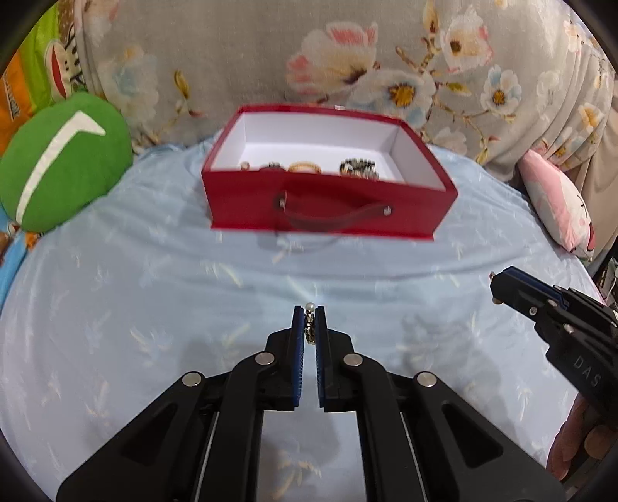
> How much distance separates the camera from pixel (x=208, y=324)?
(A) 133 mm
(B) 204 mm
B
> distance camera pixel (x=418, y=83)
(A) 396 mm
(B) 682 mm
A
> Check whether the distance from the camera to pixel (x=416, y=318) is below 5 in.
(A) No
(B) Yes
A
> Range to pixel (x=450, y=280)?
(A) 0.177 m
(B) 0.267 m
B
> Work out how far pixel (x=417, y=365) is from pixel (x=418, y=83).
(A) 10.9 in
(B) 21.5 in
B
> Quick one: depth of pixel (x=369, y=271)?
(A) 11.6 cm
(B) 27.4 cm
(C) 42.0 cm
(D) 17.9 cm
B
